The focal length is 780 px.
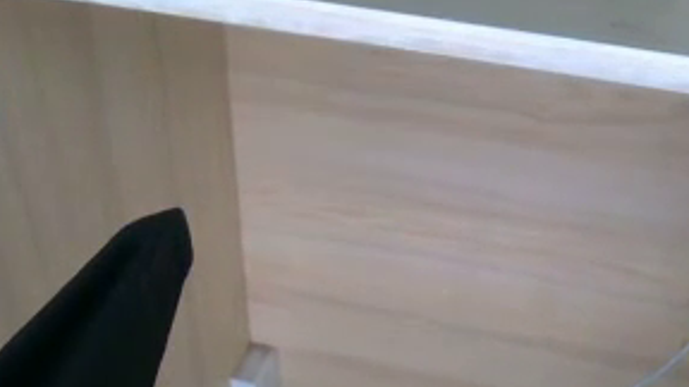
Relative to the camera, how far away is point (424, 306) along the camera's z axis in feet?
3.484

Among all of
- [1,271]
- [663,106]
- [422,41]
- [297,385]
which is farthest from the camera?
[297,385]

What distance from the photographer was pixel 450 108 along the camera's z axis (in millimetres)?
890

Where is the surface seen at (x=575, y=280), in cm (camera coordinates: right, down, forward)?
(29.2, 11.3, 97.6)

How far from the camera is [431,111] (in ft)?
2.945

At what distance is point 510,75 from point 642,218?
0.779 feet

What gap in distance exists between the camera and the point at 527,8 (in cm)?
39.8

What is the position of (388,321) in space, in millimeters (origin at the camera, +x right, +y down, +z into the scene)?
(59, 183, 1097)

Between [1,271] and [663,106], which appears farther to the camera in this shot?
[663,106]

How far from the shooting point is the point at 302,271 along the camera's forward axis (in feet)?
3.555

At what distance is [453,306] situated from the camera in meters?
1.050

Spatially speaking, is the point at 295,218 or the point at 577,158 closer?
the point at 577,158

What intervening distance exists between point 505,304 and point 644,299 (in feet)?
0.593

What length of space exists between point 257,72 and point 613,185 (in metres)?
0.430

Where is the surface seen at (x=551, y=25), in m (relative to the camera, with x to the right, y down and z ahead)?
(0.099, -0.081, 0.379)

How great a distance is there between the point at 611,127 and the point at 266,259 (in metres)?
0.492

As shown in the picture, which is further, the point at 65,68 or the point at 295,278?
the point at 295,278

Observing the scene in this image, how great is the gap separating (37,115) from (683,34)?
505 mm

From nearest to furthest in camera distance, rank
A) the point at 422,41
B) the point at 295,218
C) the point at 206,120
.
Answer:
the point at 422,41
the point at 206,120
the point at 295,218

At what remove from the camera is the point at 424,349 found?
1.110 meters

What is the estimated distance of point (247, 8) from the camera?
403 millimetres

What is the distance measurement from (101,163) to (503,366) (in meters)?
0.620

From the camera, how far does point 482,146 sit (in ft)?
2.974
